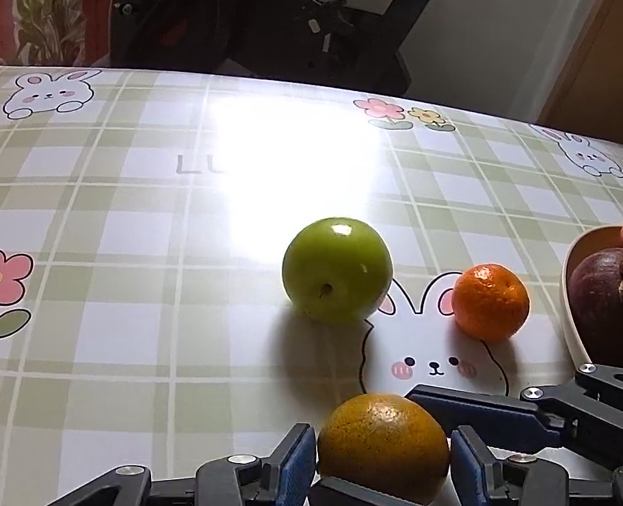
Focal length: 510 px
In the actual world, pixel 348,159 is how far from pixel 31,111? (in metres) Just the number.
0.225

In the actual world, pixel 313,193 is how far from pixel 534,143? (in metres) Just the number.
0.228

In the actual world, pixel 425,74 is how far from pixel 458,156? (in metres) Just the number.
0.975

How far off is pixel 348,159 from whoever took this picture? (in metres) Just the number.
0.320

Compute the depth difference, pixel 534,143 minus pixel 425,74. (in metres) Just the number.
-0.827

